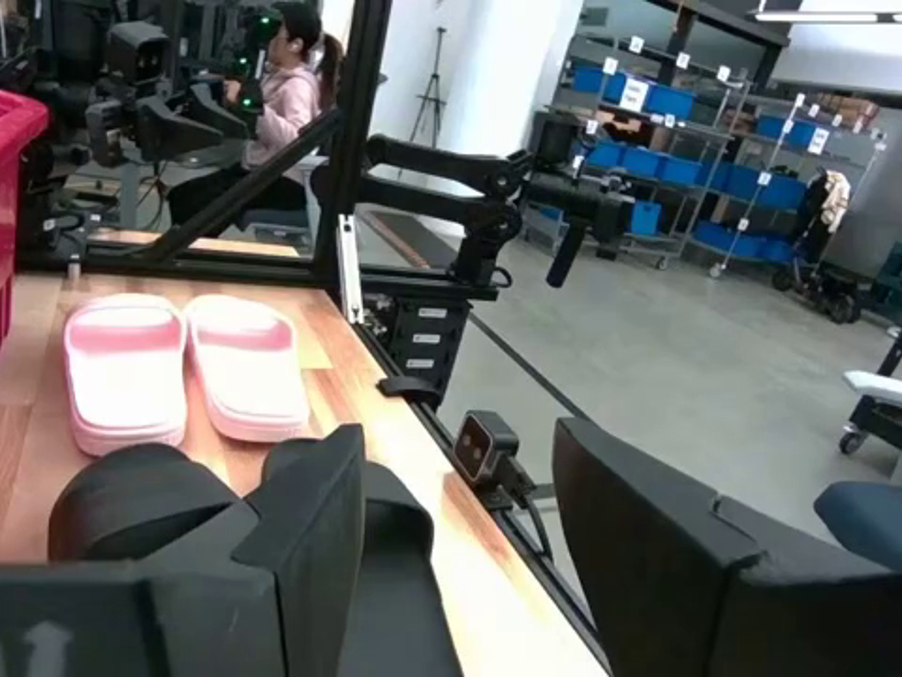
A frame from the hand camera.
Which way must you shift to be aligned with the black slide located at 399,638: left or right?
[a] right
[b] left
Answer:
[b] left
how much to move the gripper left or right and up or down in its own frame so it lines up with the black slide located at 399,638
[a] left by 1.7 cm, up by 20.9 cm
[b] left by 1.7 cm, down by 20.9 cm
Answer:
[b] left by 1.7 cm, down by 20.9 cm
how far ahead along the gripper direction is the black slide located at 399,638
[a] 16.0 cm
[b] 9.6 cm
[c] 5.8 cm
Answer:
[a] 16.0 cm
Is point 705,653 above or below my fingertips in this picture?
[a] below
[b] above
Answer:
[a] below
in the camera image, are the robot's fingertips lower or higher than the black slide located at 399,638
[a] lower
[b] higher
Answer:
[b] higher
